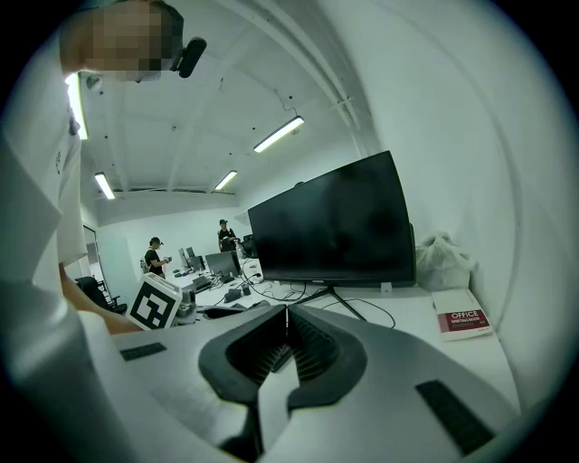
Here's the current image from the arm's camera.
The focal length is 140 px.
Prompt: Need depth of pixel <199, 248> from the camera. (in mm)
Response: 4008

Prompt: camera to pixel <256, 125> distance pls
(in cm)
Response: 243.9

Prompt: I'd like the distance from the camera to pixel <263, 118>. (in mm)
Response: 2279

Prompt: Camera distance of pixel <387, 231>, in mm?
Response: 318

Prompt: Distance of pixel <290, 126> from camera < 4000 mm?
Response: yes

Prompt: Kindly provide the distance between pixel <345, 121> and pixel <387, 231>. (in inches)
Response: 115.8

